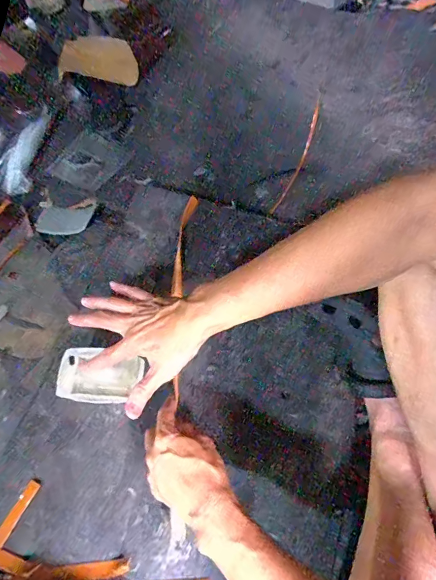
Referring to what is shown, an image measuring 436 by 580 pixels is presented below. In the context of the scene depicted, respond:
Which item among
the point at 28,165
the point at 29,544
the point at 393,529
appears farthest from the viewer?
the point at 28,165

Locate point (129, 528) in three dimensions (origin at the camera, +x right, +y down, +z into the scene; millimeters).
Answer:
(-108, 291, 463)

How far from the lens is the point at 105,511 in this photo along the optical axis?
0.466 metres

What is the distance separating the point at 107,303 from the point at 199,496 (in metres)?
0.236

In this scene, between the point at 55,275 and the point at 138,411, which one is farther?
the point at 55,275

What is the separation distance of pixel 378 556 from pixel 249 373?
23.7cm

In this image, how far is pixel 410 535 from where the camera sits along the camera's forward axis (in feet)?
1.245

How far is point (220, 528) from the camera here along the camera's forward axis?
0.348 meters

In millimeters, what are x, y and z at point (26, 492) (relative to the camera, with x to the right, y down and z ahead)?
(-239, 254, 476)

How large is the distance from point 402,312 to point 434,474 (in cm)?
17.9

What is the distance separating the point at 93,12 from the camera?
30.26 inches

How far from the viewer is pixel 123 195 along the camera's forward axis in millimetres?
651

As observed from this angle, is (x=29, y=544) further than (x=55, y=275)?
No

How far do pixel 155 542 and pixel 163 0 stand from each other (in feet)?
3.049

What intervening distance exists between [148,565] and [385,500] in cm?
28.4

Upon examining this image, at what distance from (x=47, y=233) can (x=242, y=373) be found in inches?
16.33

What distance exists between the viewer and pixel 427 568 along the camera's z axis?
0.357m

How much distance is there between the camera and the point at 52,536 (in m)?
0.454

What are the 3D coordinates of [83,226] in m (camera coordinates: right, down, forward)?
(-0.228, -0.108, 0.646)

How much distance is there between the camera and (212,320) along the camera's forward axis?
1.301 ft

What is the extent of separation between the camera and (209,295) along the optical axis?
0.401 m

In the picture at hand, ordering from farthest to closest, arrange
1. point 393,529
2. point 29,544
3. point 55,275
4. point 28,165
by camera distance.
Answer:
point 28,165 → point 55,275 → point 29,544 → point 393,529

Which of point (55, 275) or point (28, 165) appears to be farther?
point (28, 165)
